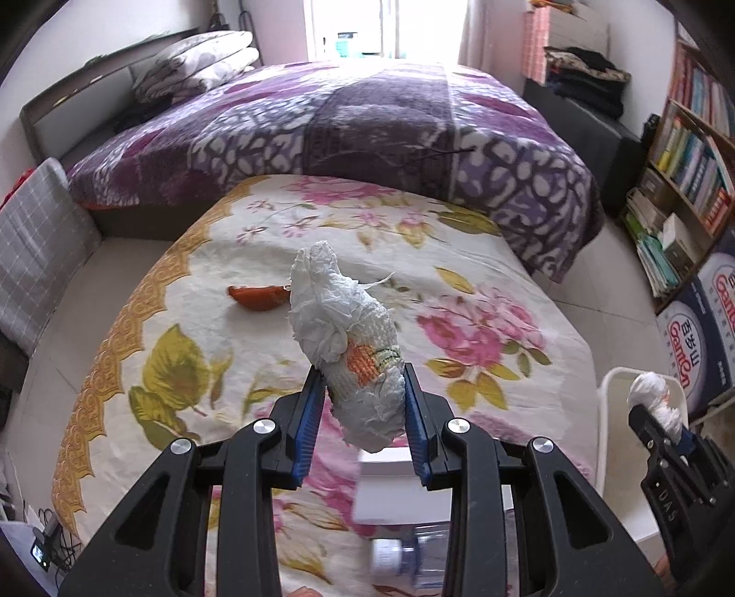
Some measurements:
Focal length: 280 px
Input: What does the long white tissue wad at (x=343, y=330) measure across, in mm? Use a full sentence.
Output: From the image, the width of the long white tissue wad at (x=343, y=330) is estimated at 36 millimeters.
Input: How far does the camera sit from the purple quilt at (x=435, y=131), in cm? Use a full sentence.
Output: From the lens, the purple quilt at (x=435, y=131) is about 38.7 centimeters away.
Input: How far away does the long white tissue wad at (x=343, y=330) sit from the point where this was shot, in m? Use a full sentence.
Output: The depth of the long white tissue wad at (x=343, y=330) is 0.103 meters.
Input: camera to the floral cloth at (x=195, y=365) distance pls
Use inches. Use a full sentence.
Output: The floral cloth at (x=195, y=365) has a depth from the camera of 10.0 inches.
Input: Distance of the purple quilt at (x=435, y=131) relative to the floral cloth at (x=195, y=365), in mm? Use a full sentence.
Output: Going straight from the floral cloth at (x=195, y=365) to the purple quilt at (x=435, y=131) covers 472 millimeters.
